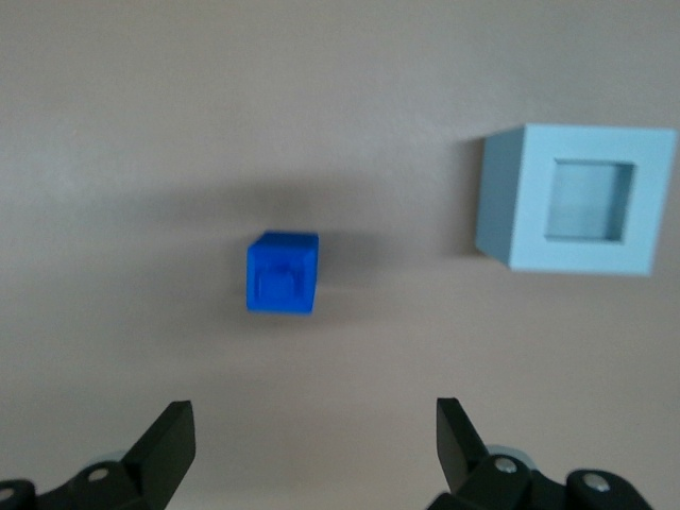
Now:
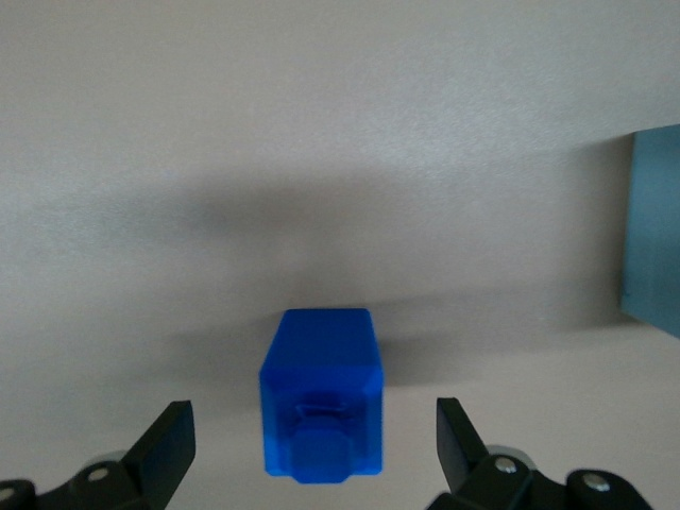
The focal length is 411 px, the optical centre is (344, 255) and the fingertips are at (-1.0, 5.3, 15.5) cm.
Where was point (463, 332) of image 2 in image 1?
[375, 255]
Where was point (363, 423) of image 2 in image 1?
[302, 279]
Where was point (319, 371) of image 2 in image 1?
[280, 250]
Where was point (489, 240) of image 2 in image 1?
[395, 195]
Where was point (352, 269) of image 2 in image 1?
[309, 207]
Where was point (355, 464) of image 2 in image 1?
[296, 302]
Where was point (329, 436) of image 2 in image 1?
[282, 278]
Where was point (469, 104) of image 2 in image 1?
[386, 110]
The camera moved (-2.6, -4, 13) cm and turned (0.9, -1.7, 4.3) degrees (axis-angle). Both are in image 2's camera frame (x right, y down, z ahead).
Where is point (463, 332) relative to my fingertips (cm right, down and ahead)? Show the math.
Same point in image 1: (375, 255)
Lens distortion: small
With the camera's turn undone = (375, 255) rotated by (-0.9, 1.7, -4.3) degrees = (387, 259)
Parallax in x = 387 - 463 = -76 px
Pixels from centre = 387 - 344 = 43 px
Depth = (focal length * move right - pixels from centre * move ahead) / parallax = (411 * (-2.6) - 43 * 13) / (-76) = (-1068.6 - 559) / (-76) = -1627.6 / (-76) = 21.4 cm
Right of the camera = (x - centre x) * depth / focal length = (463 - 344) * 21.4 / 411 = 6.2 cm
Down from the camera = (y - centre y) * depth / focal length = (332 - 255) * 21.4 / 411 = 4.0 cm
From the fingertips = (right, down, depth) - fingertips = (6.2, 4.0, 21.4) - (-1.0, 5.3, 15.5) = (7.2, -1.3, 5.9) cm
Between the fingers? no
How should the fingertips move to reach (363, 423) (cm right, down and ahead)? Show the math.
Same point in image 1: (302, 279)
Lens distortion: small
With the camera's turn undone = (302, 279) rotated by (-0.9, 1.7, -4.3) degrees = (316, 288)
Parallax in y = 288 - 423 = -135 px
Pixels from centre = 288 - 255 = 33 px
Depth = (focal length * move down - pixels from centre * move ahead) / parallax = (411 * (-4) - 33 * 13) / (-135) = (-1644 - 429) / (-135) = -2073 / (-135) = 15.4 cm
Right of the camera = (x - centre x) * depth / focal length = (363 - 344) * 15.4 / 411 = 0.7 cm
Down from the camera = (y - centre y) * depth / focal length = (423 - 255) * 15.4 / 411 = 6.3 cm
From the fingertips = (right, down, depth) - fingertips = (0.7, 6.3, 15.4) - (-1.0, 5.3, 15.5) = (1.7, 1.0, -0.1) cm
Between the fingers? yes
